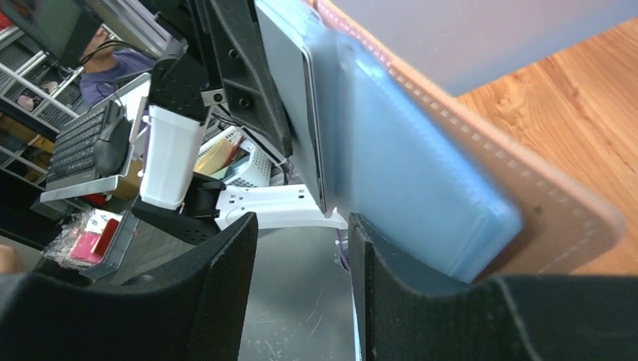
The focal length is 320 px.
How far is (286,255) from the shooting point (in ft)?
2.20

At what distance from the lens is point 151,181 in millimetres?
402

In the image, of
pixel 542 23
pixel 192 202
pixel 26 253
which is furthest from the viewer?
pixel 26 253

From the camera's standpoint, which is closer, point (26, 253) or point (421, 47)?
point (421, 47)

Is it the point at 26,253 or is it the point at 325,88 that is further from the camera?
the point at 26,253

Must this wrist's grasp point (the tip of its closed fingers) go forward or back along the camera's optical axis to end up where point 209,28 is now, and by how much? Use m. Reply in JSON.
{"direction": "forward", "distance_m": 0.033}

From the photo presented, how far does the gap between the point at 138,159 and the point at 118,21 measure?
25.1 cm

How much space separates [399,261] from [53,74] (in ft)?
14.96

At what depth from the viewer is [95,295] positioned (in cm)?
4.2

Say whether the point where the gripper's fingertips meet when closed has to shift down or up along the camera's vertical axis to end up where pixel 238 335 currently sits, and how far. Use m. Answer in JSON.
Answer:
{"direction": "down", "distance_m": 0.036}

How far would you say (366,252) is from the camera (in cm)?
9.9

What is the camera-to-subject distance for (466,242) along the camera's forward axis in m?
0.08

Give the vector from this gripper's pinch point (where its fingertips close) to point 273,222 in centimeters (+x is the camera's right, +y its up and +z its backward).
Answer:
(-5.5, -4.3, -31.8)

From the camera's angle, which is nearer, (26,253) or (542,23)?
(542,23)

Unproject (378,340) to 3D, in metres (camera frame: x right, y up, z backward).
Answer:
(0.016, -0.041, -0.081)

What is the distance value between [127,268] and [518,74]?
3336mm

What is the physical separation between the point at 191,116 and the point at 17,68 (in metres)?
4.27

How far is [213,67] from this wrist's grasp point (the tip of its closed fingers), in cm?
12.6

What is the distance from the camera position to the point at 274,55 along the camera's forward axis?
0.459ft

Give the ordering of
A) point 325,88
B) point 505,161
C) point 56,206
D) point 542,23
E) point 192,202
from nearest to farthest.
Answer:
point 505,161
point 325,88
point 192,202
point 542,23
point 56,206

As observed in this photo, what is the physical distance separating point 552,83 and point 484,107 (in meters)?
0.11

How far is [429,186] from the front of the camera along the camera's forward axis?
8.4 centimetres

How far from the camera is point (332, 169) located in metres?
0.14

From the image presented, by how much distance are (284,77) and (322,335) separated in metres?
0.48

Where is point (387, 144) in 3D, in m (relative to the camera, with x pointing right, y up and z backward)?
(0.021, 0.010, -0.096)

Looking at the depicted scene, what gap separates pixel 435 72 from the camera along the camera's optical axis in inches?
25.35

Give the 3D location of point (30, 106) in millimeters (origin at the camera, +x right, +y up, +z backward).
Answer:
(-3042, 771, -3415)
